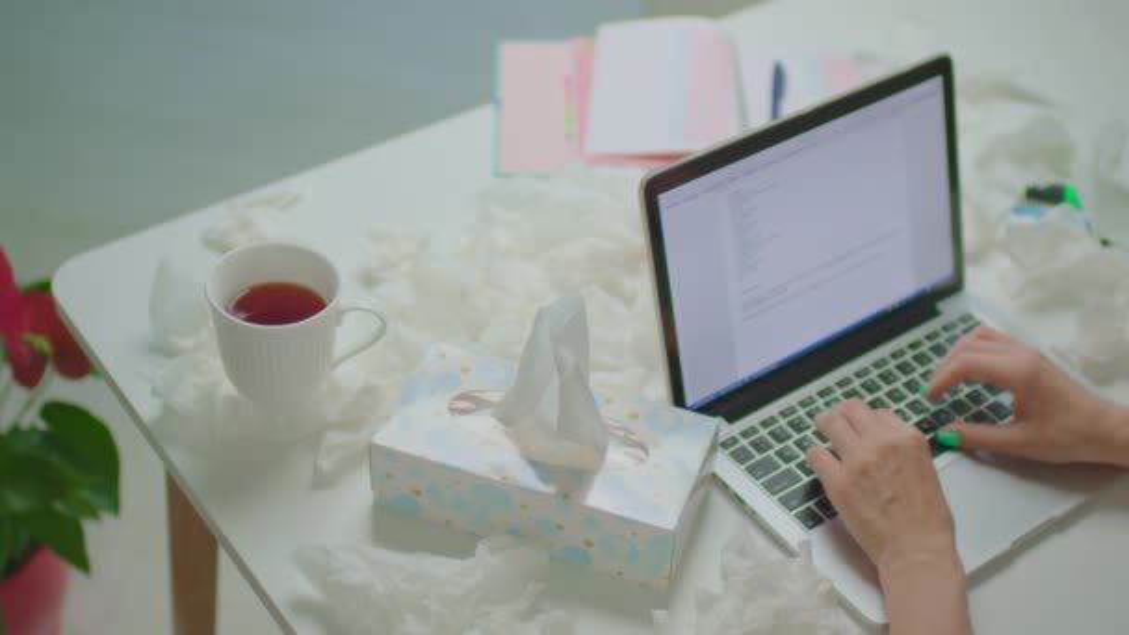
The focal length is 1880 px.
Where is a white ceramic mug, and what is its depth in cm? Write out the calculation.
Pixel: (281, 346)
Edges: (260, 244), (299, 403)
Apparent size = sqrt((299 - 260)^2 + (403 - 244)^2) = 164 px
True size: about 11.0 cm
Distance = focal length * true size / apparent size = 1880 * 11.0 / 164 = 126.1 cm
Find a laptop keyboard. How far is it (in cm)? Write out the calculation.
Pixel: (877, 388)
Edges: (747, 470), (977, 322)
Apparent size = sqrt((977 - 747)^2 + (470 - 322)^2) = 274 px
True size: about 19.2 cm
Distance = focal length * true size / apparent size = 1880 * 19.2 / 274 = 131.7 cm
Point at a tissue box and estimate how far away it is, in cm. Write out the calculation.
Pixel: (545, 496)
Edges: (377, 433), (697, 507)
Apparent size = sqrt((697 - 377)^2 + (507 - 433)^2) = 328 px
True size: about 20.8 cm
Distance = focal length * true size / apparent size = 1880 * 20.8 / 328 = 119.2 cm
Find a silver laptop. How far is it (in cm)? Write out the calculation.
Pixel: (836, 314)
Edges: (775, 125), (881, 621)
Apparent size = sqrt((881 - 775)^2 + (621 - 125)^2) = 507 px
True size: about 35.2 cm
Distance = focal length * true size / apparent size = 1880 * 35.2 / 507 = 130.5 cm
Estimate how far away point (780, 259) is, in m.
1.307
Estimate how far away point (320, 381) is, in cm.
128.3
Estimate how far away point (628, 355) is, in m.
1.344
